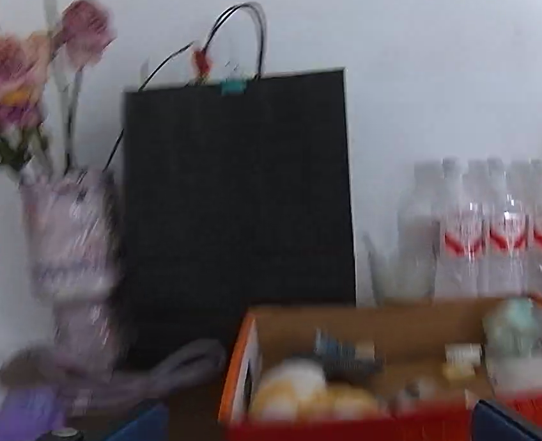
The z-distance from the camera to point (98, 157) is 23.8 inches.
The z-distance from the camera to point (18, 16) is 23.1 inches.
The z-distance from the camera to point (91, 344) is 20.9 inches.
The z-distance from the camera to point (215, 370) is 19.2 inches.
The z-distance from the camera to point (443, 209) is 21.9 inches.
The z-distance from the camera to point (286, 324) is 19.3 inches.
